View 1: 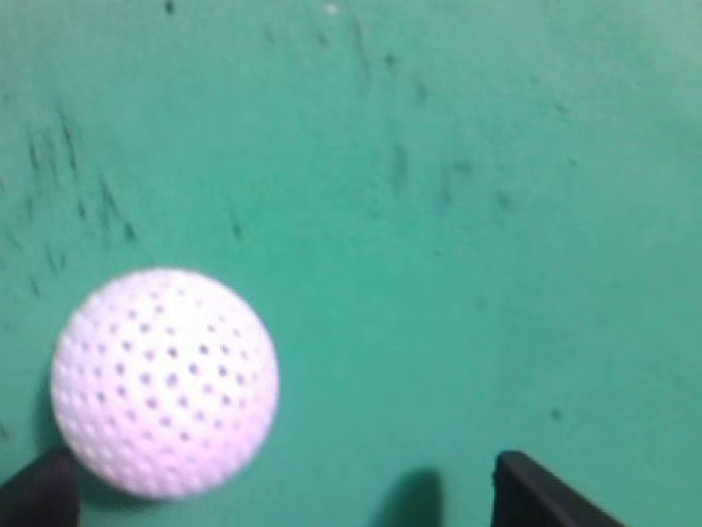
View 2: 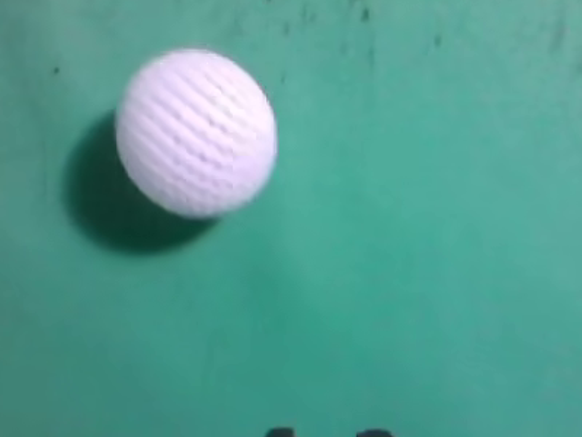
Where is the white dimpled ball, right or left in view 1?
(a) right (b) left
(b) left
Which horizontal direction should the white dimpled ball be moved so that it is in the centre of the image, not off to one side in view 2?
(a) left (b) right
(b) right
